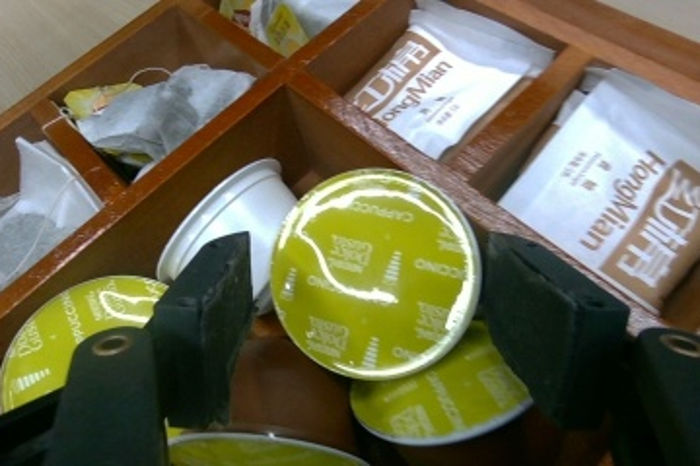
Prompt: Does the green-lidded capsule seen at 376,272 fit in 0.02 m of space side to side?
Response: No.

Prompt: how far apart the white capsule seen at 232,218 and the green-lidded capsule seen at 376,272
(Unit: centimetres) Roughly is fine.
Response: ~4 cm

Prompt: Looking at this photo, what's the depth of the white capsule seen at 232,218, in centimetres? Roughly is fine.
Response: That's 12 cm.

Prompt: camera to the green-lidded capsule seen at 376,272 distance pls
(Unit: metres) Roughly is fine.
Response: The green-lidded capsule seen at 376,272 sits about 0.11 m away.

